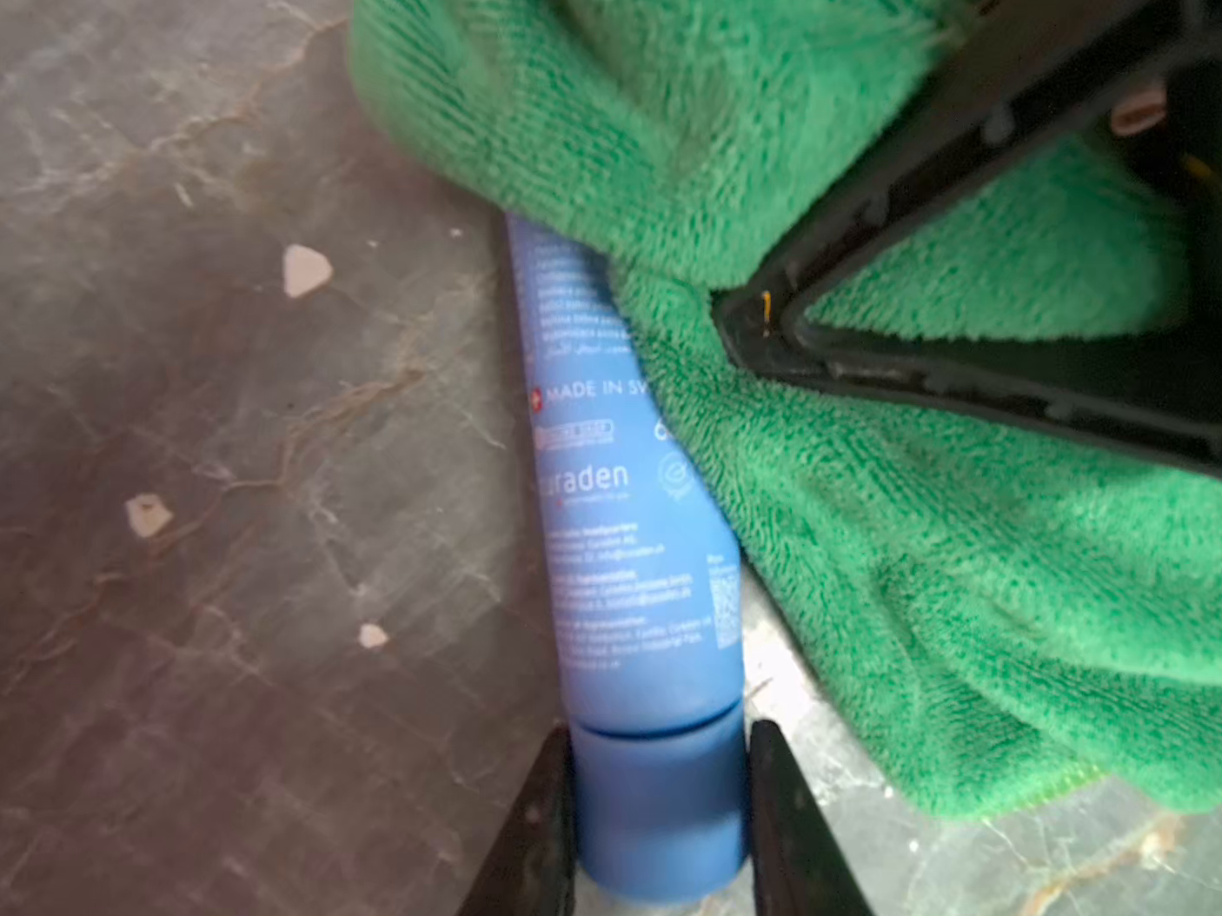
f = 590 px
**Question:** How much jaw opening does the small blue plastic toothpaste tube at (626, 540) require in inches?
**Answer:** 1.2

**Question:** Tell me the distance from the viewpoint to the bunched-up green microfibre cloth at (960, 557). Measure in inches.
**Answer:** 3.6

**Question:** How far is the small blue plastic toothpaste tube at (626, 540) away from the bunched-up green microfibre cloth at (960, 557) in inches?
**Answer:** 2.1

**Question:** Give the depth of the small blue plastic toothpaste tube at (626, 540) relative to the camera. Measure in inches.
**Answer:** 3.3

